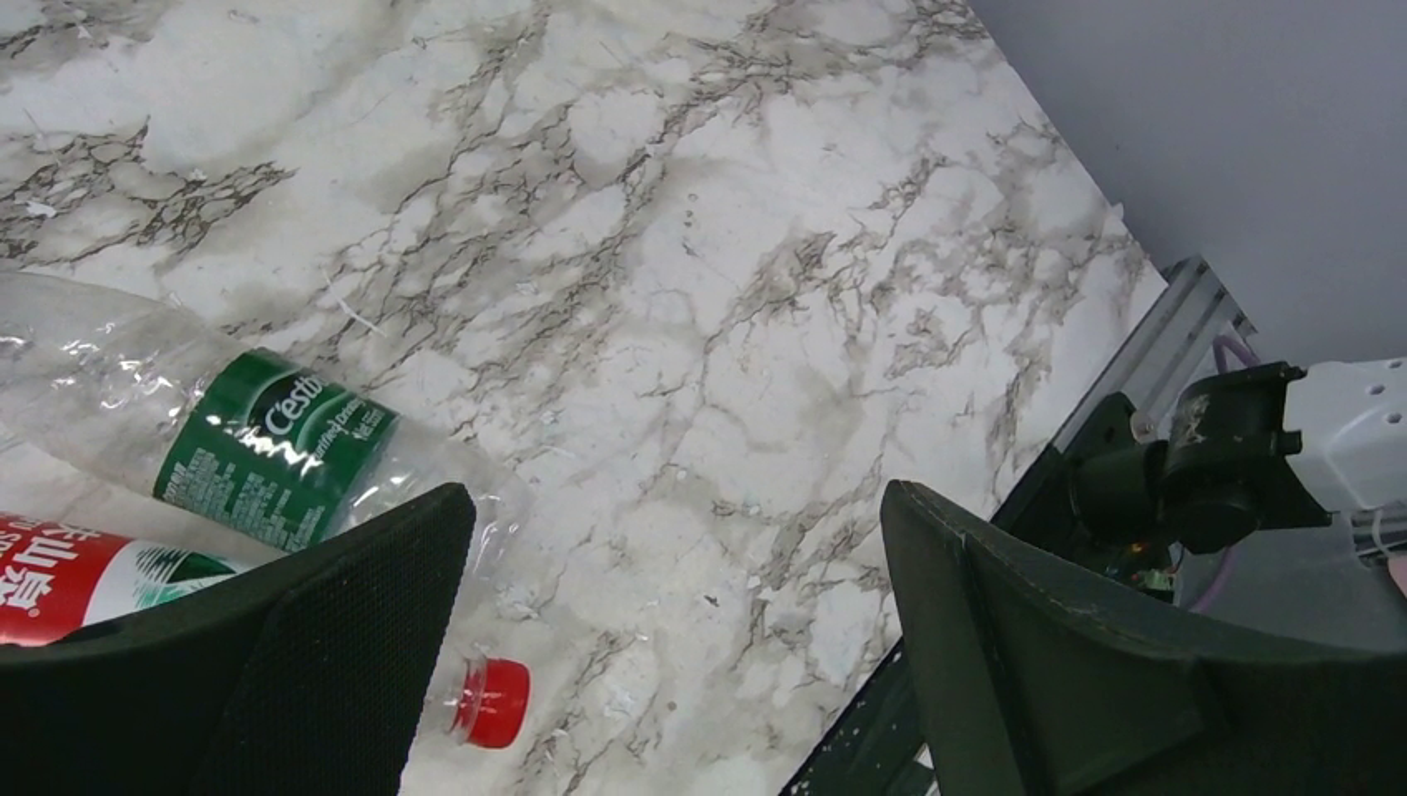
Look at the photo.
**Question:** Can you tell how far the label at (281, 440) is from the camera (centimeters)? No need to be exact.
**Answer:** 24 centimeters

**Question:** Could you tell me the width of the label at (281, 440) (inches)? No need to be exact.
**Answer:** 2 inches

